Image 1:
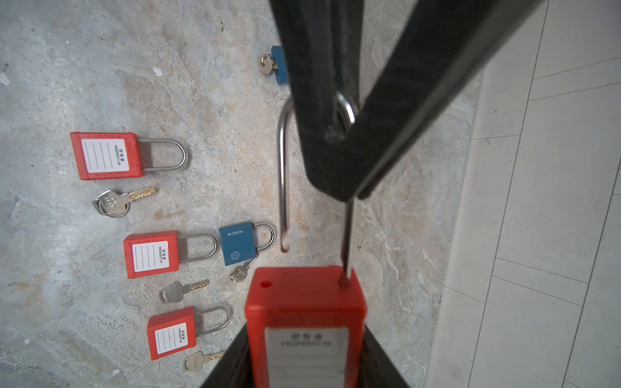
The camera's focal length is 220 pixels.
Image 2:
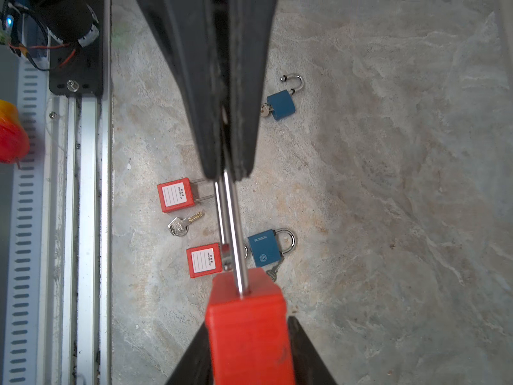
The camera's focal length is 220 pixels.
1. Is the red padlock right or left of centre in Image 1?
left
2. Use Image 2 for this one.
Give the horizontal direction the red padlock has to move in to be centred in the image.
right
